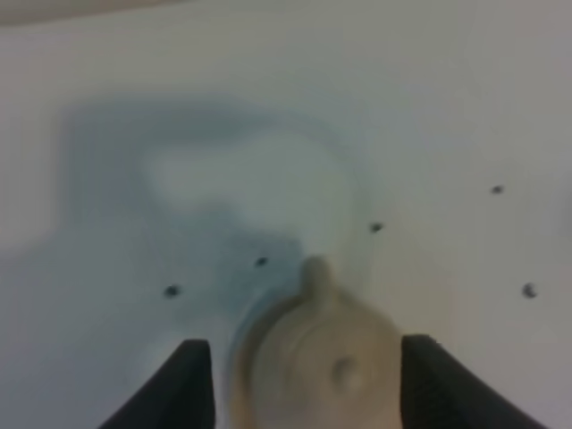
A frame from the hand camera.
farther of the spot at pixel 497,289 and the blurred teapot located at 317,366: the spot at pixel 497,289
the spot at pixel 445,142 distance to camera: 0.389 meters
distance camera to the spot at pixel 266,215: 0.348 meters
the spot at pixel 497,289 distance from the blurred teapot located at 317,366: 0.165 meters
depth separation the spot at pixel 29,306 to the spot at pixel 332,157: 0.062 meters
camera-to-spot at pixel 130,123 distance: 0.351 meters
